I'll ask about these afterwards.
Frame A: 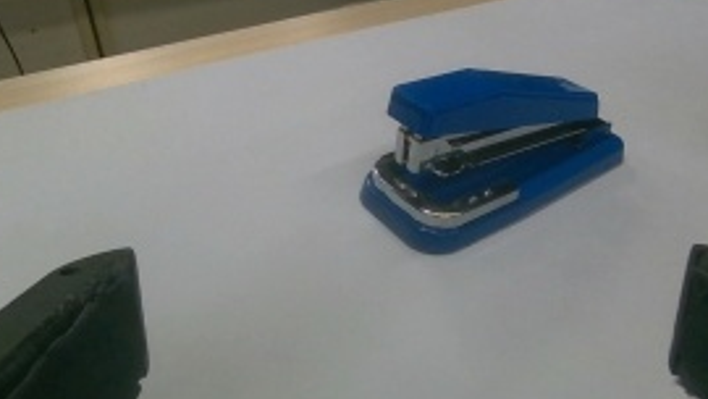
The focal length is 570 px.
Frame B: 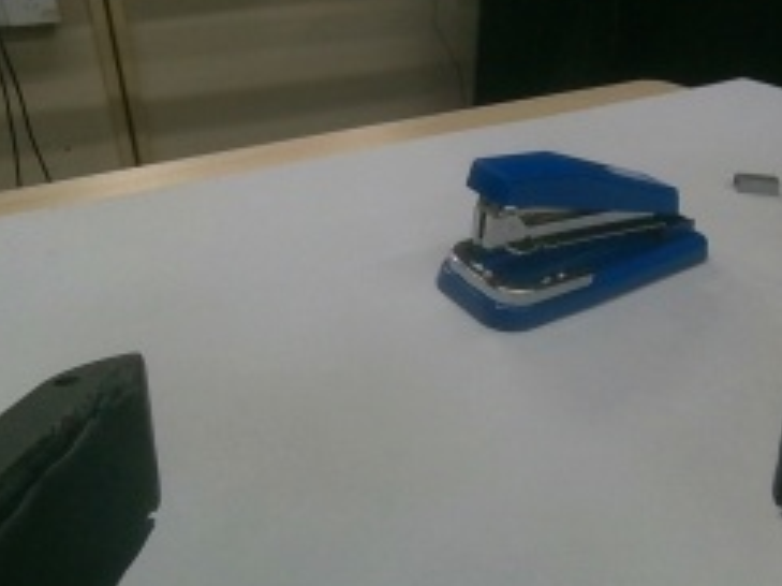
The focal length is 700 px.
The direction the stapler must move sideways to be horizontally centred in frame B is left.
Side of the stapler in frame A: right.
